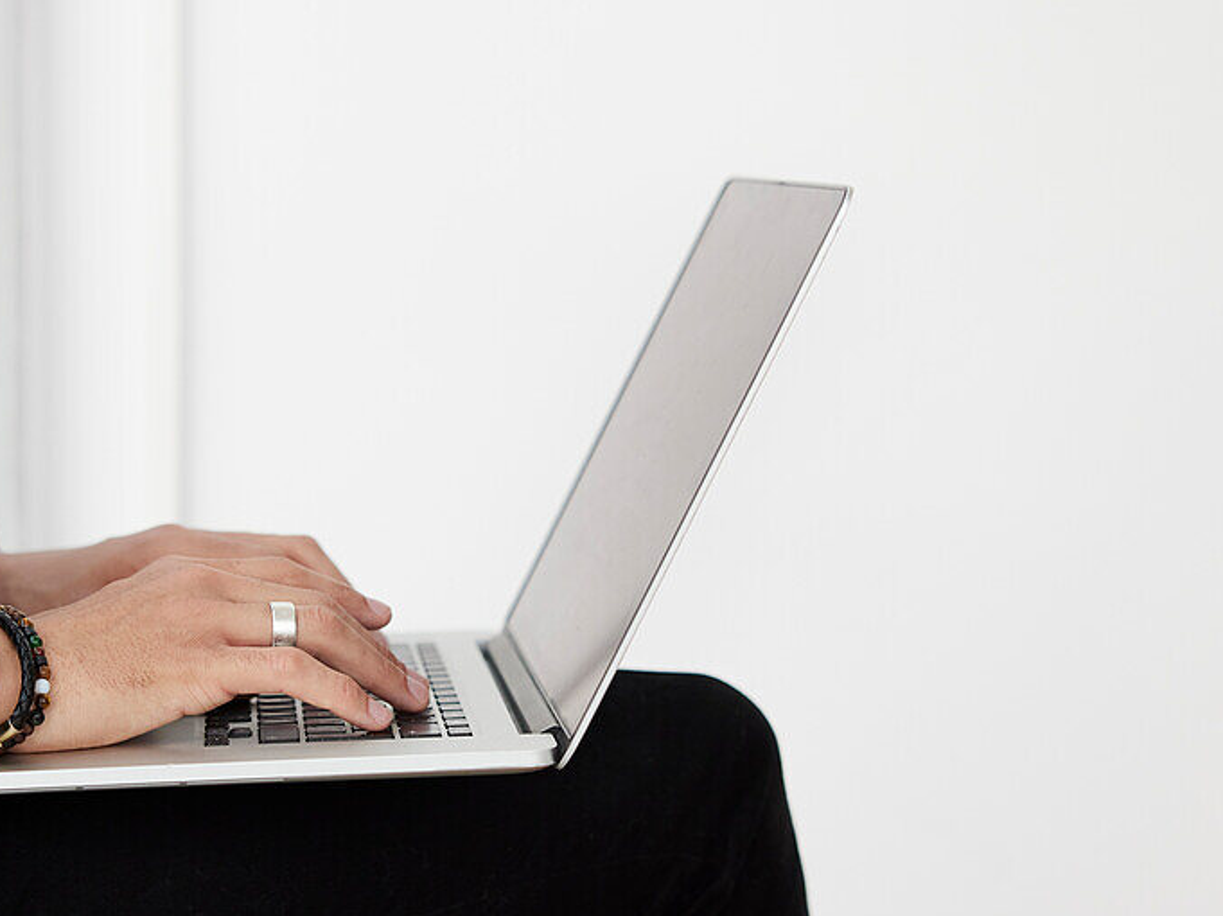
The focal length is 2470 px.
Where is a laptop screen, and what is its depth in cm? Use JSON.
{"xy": [667, 437], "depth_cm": 102.8}
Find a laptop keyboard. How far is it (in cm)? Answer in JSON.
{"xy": [331, 726], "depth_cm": 95.2}
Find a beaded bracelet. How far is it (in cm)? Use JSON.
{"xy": [29, 685], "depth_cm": 86.2}
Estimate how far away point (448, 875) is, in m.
0.918
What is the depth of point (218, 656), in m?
0.894
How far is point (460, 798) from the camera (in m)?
0.930
